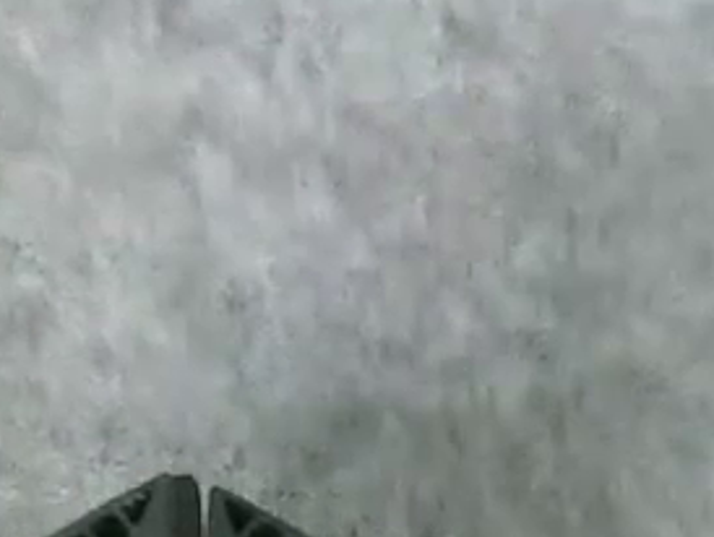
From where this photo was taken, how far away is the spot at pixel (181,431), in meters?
0.188
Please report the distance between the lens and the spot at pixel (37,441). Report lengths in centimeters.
18.4
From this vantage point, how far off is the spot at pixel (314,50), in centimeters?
21.6
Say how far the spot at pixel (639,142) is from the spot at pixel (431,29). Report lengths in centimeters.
4.3
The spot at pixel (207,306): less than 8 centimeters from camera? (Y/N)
N
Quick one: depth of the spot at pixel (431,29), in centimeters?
22.1
